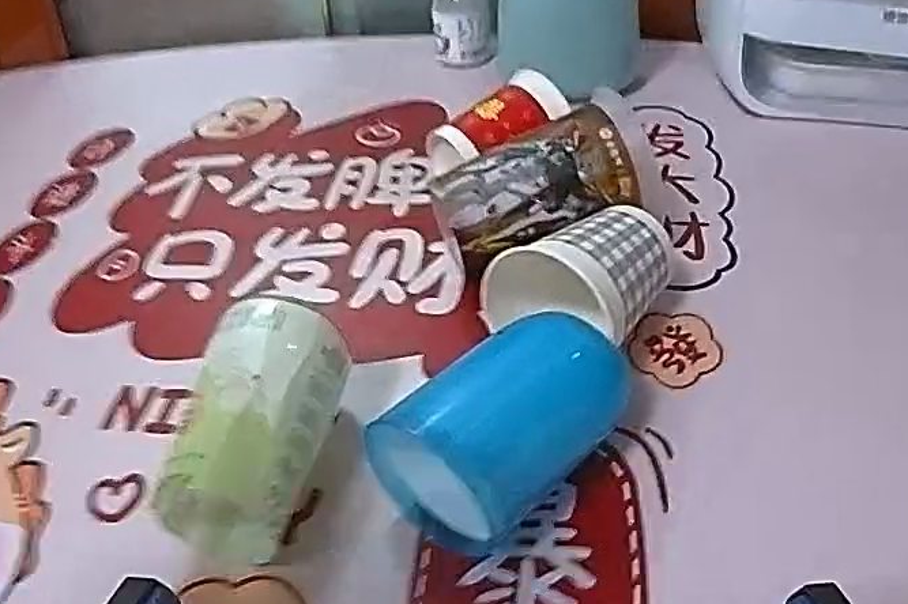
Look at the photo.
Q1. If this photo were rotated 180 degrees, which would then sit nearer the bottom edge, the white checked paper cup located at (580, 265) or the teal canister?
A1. the teal canister

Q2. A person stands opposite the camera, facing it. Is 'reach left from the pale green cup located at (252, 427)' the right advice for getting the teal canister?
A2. yes

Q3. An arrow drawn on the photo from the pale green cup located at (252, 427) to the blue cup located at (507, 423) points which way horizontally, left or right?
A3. right

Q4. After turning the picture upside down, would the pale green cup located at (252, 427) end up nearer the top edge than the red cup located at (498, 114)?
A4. yes

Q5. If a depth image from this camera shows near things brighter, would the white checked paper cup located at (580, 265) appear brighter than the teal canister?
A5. yes

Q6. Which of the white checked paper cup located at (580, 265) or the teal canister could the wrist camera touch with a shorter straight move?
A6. the white checked paper cup

